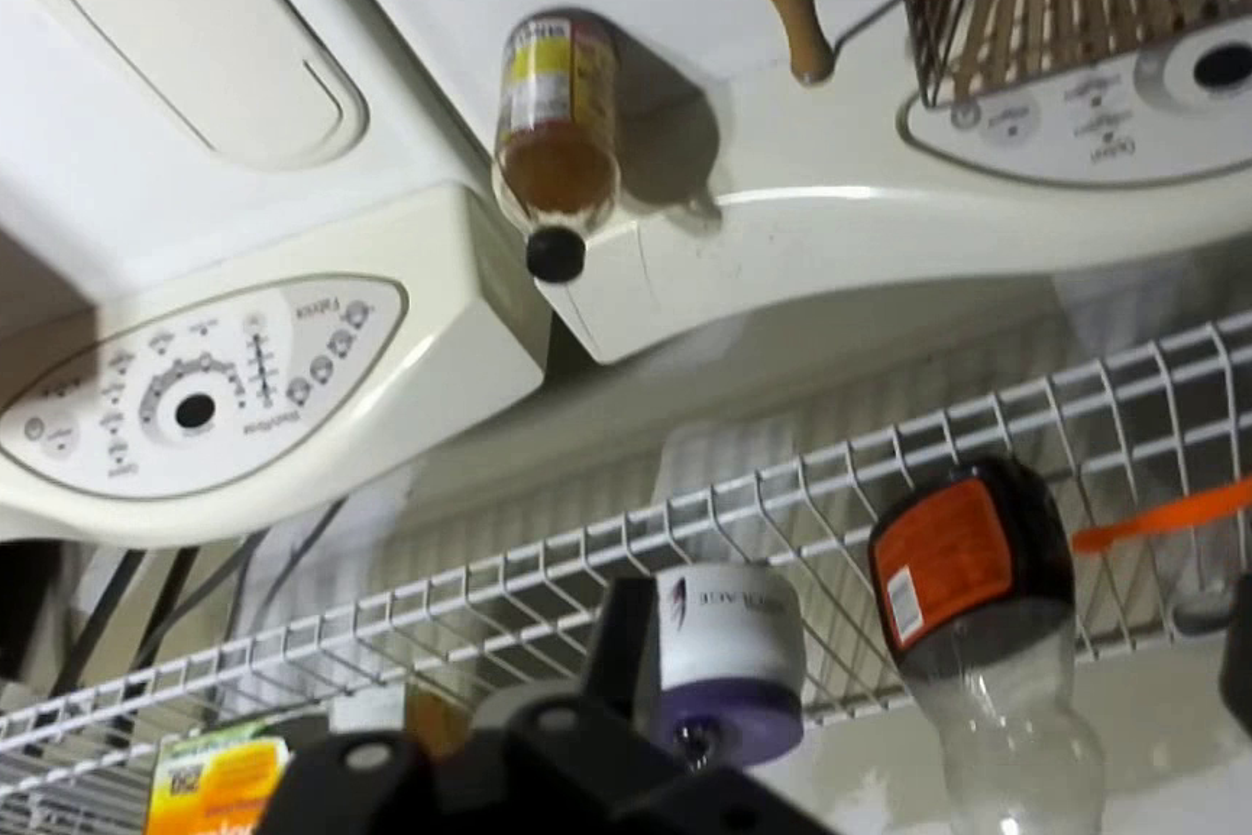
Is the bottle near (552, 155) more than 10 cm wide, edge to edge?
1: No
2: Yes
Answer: 1: No
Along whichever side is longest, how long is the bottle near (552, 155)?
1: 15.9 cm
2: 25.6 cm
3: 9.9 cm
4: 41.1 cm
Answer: 1: 15.9 cm
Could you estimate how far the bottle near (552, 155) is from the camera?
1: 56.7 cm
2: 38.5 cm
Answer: 1: 56.7 cm
